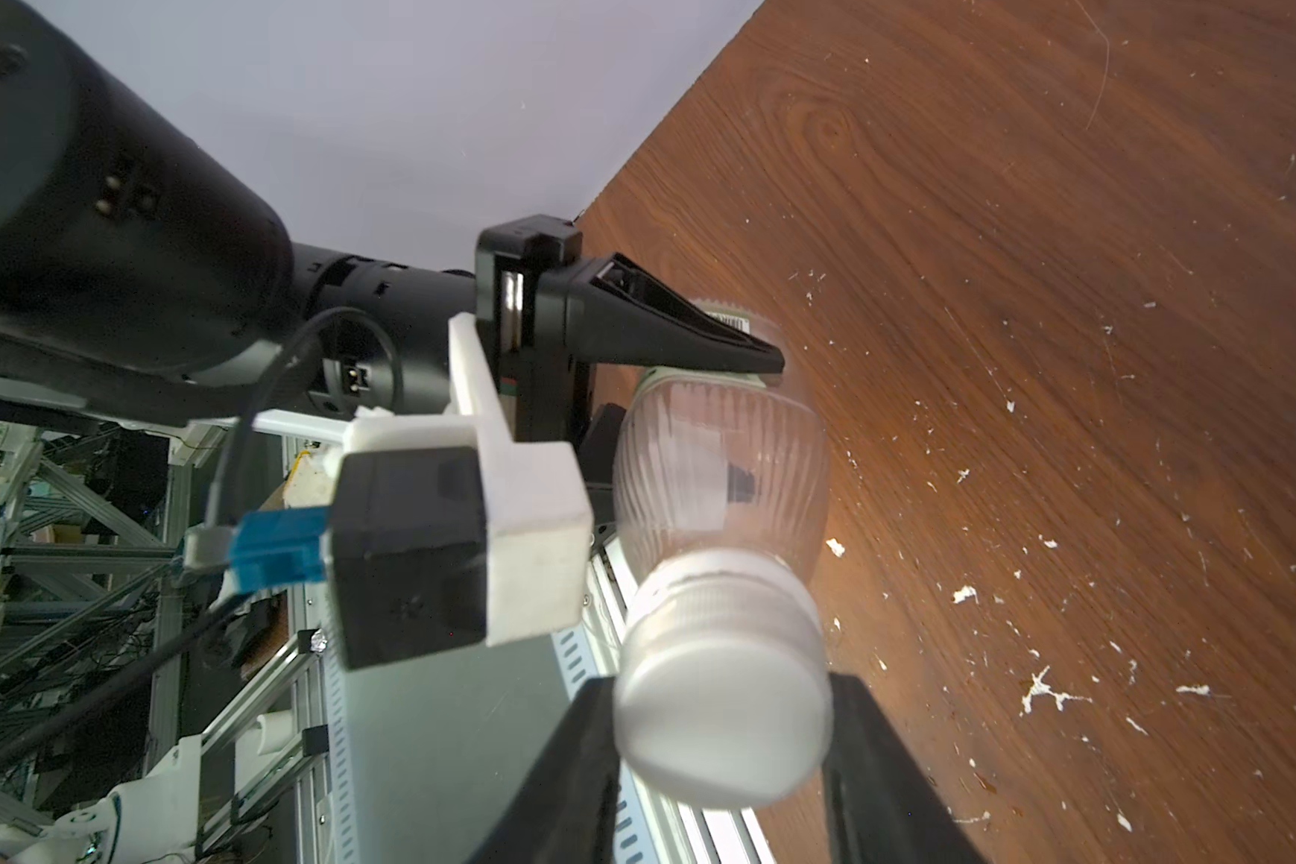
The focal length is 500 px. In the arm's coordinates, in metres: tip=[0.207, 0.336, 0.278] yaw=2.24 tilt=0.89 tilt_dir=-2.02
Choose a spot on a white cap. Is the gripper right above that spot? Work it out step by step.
White cap: at (722, 685)
Going straight down, the gripper lands at: (703, 705)
Gap right in the picture ~ 0.011 m
Gap up in the picture ~ 0.006 m
Picture right, in the arm's axes = (cos(yaw), sin(yaw)) = (cos(2.24), sin(2.24)) = (-0.620, 0.784)
Picture up, in the arm's axes = (-sin(yaw), cos(yaw)) = (-0.784, -0.620)
Move = gap right * picture right + gap up * picture up = 0.011 * (-0.620, 0.784) + 0.006 * (-0.784, -0.620) = (-0.012, 0.005) m
Target = tip + move = (0.207, 0.336) + (-0.012, 0.005) = (0.195, 0.341) m
Distance to move = sqrt((-0.012)**2 + 0.005**2) = 0.013 m
Lined up (within 0.02 m)? 0.013 < 0.02, so yes
